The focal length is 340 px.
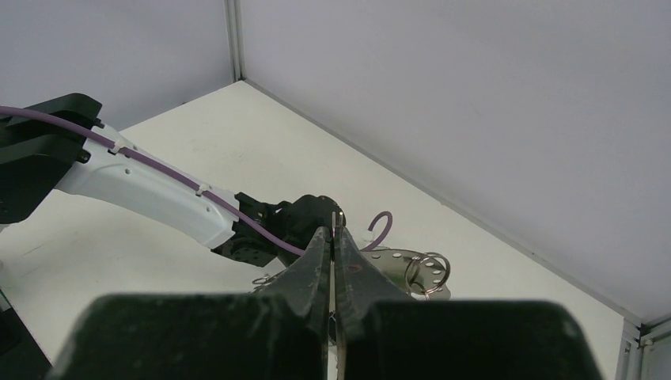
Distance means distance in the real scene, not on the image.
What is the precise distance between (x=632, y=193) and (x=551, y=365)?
2.147 feet

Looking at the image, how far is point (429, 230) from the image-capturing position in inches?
28.15

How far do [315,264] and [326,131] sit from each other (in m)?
0.827

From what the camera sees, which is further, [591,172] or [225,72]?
[225,72]

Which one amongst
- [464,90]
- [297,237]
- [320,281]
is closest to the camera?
[320,281]

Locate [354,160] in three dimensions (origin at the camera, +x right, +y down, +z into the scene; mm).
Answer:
(44, -80, 839)

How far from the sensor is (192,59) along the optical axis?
0.919 metres

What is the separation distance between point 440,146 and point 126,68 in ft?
2.426

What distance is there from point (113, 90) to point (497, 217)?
35.82 inches

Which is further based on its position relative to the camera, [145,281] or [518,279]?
[518,279]

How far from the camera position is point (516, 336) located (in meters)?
0.031

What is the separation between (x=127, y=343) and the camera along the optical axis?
3.0cm

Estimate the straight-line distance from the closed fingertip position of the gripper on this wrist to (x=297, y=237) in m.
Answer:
0.282

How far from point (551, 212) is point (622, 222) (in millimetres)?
101

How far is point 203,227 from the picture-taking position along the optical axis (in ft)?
1.219

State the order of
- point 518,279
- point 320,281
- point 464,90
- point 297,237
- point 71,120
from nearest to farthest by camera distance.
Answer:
1. point 320,281
2. point 71,120
3. point 297,237
4. point 464,90
5. point 518,279

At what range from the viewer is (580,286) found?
649mm

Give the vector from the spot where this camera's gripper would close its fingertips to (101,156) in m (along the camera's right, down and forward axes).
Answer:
(-0.209, -0.051, 0.155)

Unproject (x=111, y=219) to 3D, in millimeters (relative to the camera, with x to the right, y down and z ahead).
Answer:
(-429, 51, 646)

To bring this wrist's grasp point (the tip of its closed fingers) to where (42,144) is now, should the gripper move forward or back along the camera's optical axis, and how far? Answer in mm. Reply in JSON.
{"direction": "forward", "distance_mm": 118}

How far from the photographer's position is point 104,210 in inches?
25.83

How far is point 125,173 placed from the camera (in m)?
0.315

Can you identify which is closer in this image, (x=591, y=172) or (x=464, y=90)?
(x=591, y=172)

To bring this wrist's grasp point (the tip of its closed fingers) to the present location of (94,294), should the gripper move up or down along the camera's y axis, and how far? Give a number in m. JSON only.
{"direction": "down", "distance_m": 0.147}

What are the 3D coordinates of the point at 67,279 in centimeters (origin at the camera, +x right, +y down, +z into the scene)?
(-44.4, 14.4, 56.0)

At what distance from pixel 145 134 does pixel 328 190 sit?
464 millimetres

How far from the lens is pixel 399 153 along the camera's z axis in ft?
2.569
